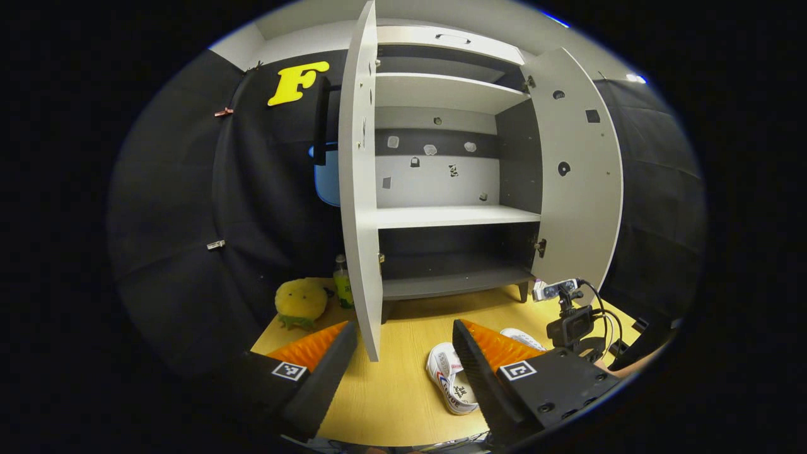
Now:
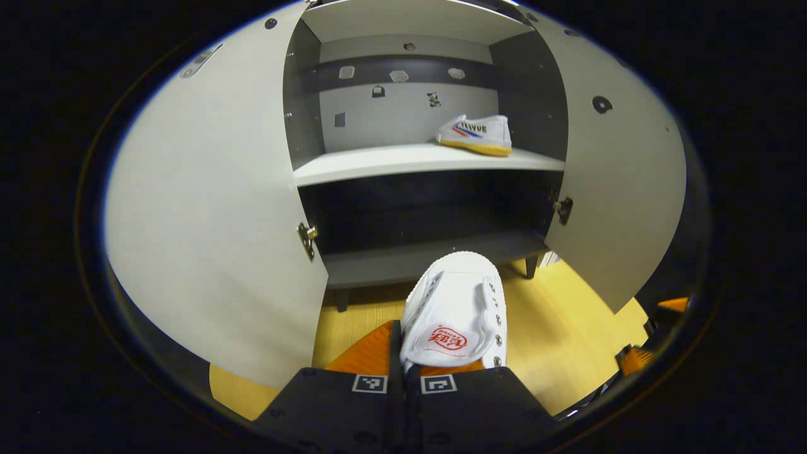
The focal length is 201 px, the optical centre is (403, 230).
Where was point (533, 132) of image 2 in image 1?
[521, 194]
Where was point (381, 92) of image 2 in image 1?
[417, 163]
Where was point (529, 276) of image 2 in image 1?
[523, 301]
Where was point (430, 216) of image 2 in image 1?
[448, 258]
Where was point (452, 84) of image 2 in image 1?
[467, 157]
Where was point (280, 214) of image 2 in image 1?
[374, 242]
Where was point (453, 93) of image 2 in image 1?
[467, 164]
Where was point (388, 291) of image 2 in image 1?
[416, 312]
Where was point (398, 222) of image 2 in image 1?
[425, 261]
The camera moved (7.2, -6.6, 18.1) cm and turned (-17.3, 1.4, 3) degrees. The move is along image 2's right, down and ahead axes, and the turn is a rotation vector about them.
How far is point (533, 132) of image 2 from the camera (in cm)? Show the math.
In image 1: (521, 194)
Lens distortion: too large to triangulate
Depth by eye: about 33.3 cm
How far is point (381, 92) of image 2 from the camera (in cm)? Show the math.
In image 1: (417, 163)
Lens distortion: too large to triangulate
Depth by eye: about 39.2 cm
